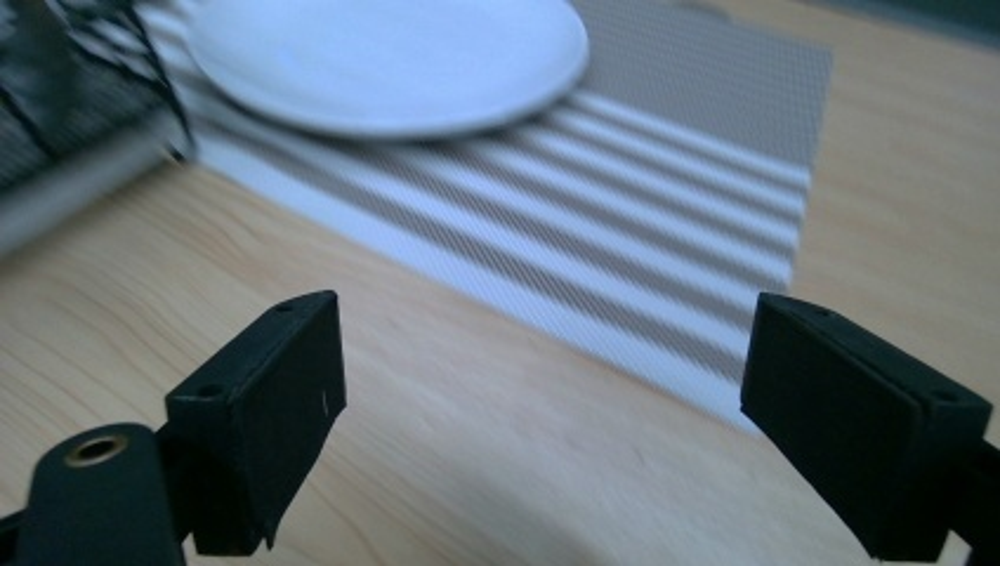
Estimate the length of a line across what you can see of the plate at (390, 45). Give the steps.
Actual size ≈ 19.4 cm
Edge pixels: (204, 70), (581, 70)
Size in the image = 581 - 204 = 377 px
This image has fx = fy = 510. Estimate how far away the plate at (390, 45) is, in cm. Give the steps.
Depth = focal length · actual size / size in the image = 510 · 19.4 / 377 = 26.2 cm
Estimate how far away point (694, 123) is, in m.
0.273
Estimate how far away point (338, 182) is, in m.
0.226
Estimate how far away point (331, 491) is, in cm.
14.8
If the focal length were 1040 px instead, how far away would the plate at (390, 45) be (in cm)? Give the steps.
Depth = focal length · actual size / size in the image = 1040 · 19.4 / 377 = 53.5 cm
